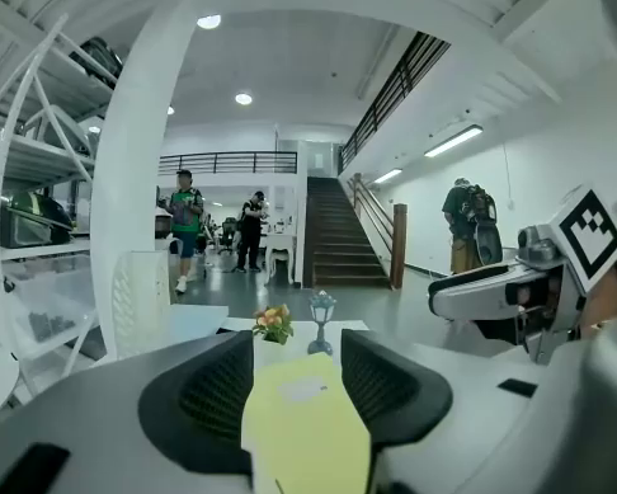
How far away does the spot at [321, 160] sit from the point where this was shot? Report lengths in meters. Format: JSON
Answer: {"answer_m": 6.65}
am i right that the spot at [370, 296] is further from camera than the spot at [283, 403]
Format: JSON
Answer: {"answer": true}
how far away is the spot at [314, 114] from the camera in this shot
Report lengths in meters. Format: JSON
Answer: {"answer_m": 5.84}
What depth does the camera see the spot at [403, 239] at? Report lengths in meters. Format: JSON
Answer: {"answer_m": 2.75}
